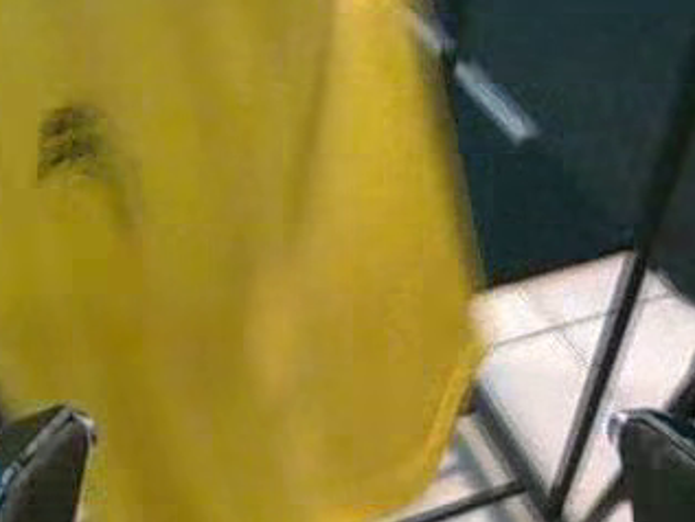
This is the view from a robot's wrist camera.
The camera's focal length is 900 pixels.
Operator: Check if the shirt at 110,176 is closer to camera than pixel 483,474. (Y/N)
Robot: Y
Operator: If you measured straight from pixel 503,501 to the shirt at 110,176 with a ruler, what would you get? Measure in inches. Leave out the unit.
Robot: 26.2
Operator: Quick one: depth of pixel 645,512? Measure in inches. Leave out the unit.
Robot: 4.2
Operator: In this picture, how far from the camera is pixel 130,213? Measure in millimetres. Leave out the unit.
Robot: 422
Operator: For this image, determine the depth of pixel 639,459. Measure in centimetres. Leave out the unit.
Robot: 10.8
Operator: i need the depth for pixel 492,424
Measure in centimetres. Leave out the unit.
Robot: 94.0
